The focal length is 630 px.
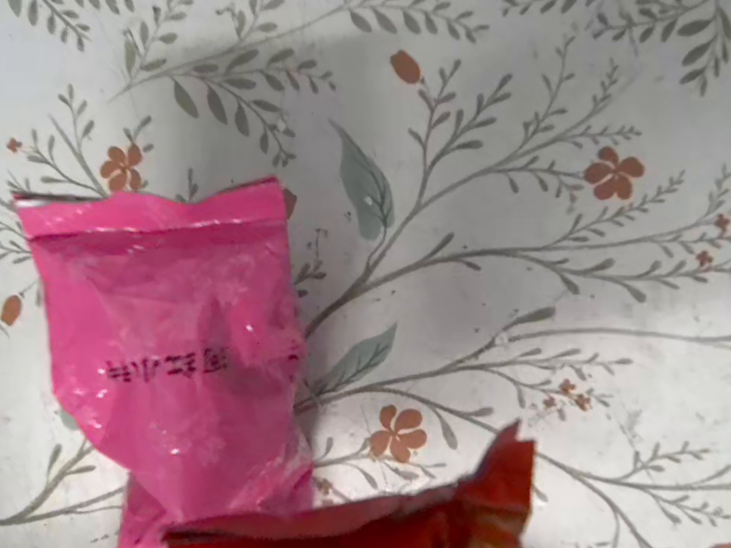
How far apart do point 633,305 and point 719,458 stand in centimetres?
4.7

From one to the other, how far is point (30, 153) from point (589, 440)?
17.9 centimetres

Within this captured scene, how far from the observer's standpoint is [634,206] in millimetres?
176

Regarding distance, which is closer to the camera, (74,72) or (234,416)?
(234,416)

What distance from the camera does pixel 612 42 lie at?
0.586ft

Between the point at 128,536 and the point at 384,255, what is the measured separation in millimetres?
97

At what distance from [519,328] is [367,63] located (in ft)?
0.27

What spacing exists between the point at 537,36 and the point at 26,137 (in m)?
0.15

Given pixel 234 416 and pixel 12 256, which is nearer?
pixel 234 416

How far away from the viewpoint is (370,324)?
17.9 centimetres

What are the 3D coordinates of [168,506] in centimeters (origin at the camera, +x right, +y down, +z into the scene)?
(-4.2, 4.7, 13.1)

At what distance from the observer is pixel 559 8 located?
0.589 ft

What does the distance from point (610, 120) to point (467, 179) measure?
1.66 inches

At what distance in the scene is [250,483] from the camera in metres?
0.14

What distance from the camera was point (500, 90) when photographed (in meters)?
0.18

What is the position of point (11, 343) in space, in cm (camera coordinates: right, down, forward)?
(-10.4, 2.0, 18.4)

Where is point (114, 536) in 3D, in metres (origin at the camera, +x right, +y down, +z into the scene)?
(-0.074, 0.073, 0.181)

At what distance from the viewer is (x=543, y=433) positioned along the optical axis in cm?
17.5

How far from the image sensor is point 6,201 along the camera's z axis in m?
0.19

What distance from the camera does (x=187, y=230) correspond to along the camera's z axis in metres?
0.13

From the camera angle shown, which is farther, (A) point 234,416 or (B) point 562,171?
(B) point 562,171
